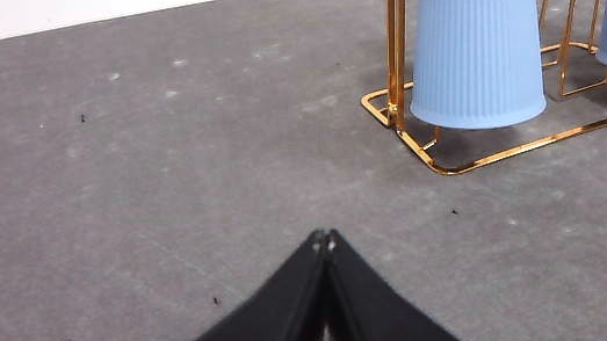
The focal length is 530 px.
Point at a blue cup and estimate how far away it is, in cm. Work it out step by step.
Pixel: (476, 53)
Edges: (416, 32), (537, 21)
Size in the image = sqrt((537 - 416)^2 + (32 - 21)^2) = 121 px
Physical size: about 6.7 cm
Depth = focal length * physical size / size in the image = 530 * 6.7 / 121 = 29.3 cm
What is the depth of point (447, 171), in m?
0.347
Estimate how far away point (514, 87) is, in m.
0.300
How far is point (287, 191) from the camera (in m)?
0.343
